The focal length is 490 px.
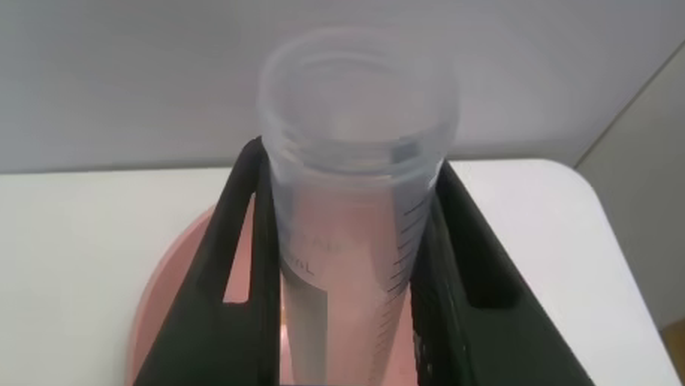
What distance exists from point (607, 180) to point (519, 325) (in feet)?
1.078

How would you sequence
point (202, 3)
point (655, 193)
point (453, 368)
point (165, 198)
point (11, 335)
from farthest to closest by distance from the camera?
point (655, 193) > point (165, 198) > point (11, 335) > point (202, 3) > point (453, 368)

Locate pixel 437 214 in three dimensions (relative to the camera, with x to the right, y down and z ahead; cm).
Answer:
(1.9, 0.4, 10.1)

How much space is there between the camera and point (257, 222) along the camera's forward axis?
99 mm

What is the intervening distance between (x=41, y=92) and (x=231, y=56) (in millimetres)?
95

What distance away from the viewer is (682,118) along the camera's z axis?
1.009ft

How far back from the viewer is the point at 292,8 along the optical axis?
0.652 feet

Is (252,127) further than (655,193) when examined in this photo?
No

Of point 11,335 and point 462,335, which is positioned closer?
point 462,335

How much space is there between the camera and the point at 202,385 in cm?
6.5

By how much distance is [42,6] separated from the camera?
180mm

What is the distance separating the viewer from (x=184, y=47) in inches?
8.16

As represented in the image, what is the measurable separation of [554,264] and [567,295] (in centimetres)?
1.8

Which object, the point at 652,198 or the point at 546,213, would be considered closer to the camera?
the point at 546,213

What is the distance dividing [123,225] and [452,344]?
23.1 centimetres

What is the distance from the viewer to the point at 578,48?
0.812 ft

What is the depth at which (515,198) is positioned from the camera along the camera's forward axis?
11.91 inches

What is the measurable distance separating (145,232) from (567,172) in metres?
0.258

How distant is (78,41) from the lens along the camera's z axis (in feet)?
0.643

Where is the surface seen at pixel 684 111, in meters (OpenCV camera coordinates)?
(0.201, -0.049, 0.302)

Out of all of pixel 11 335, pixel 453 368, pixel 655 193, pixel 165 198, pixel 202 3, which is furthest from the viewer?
pixel 655 193

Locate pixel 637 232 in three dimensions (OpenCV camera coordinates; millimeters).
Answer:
(253, 34, 440)

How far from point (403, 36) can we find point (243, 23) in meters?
0.072
